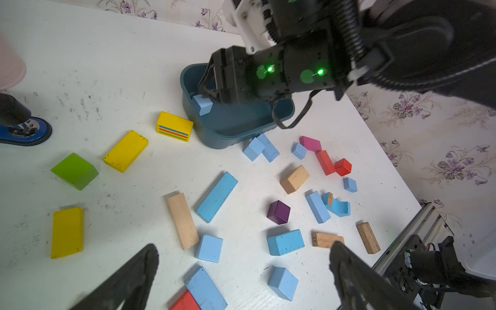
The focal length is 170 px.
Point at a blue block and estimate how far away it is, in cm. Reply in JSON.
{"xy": [209, 208], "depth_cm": 28.6}
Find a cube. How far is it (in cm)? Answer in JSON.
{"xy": [75, 170], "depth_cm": 22.2}
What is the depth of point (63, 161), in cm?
22.1
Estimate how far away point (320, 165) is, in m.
0.463
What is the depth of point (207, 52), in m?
0.469
